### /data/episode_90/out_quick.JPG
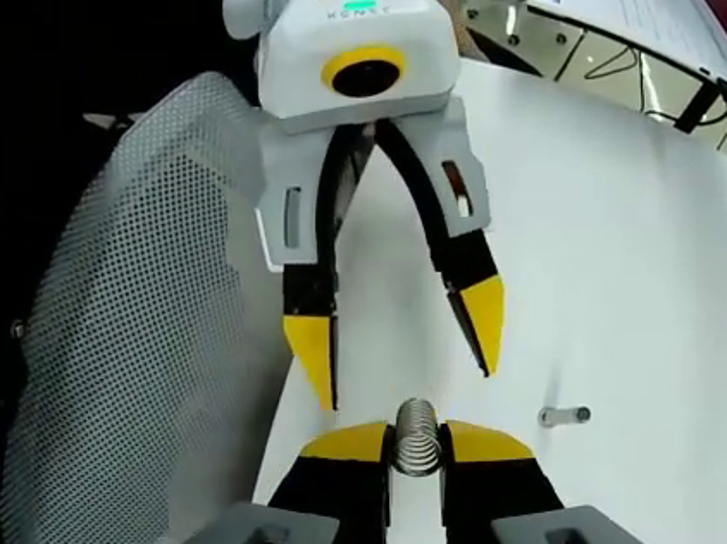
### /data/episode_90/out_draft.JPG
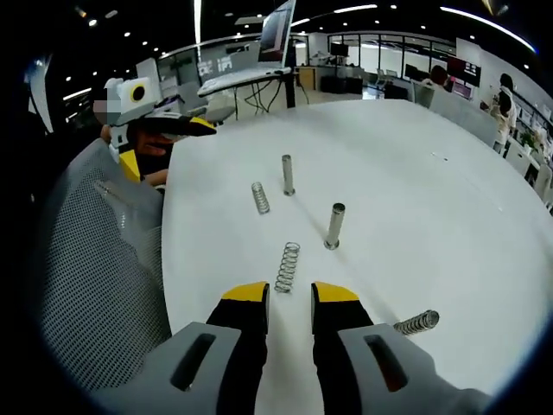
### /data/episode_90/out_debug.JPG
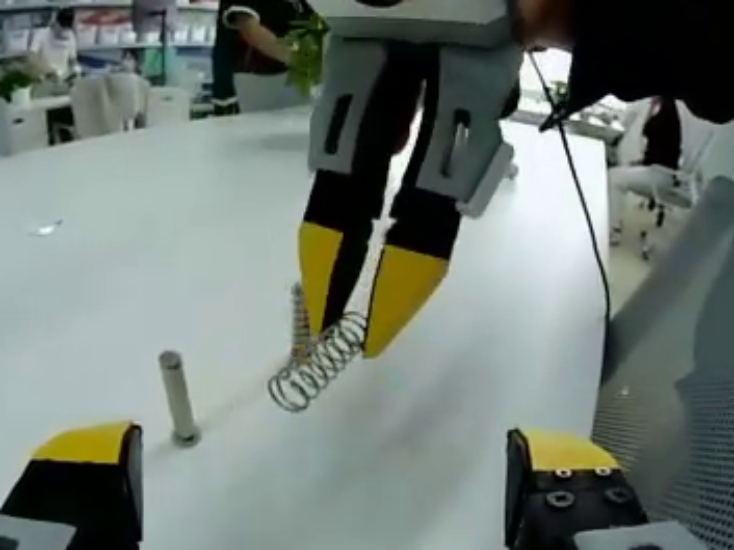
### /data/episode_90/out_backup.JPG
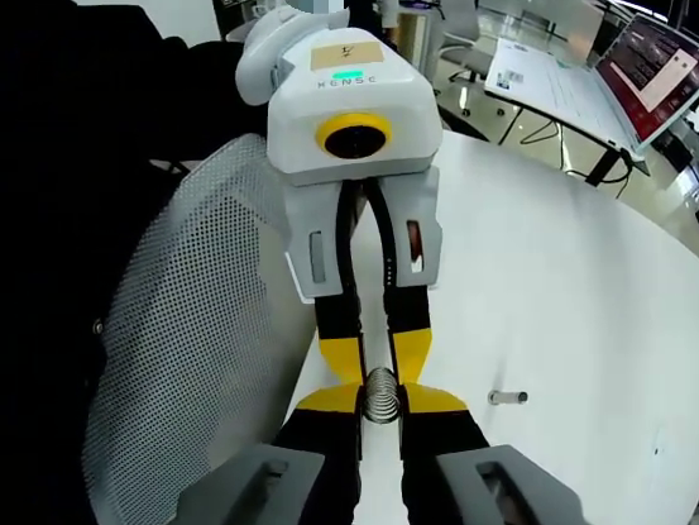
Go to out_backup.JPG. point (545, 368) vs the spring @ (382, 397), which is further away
Point (545, 368) lies farther out.
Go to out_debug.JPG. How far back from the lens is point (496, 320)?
I'd estimate 35.4 cm.
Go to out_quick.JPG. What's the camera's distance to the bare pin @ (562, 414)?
Roughly 20.3 cm from the viewpoint.
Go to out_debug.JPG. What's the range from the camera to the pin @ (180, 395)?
19.9 cm.
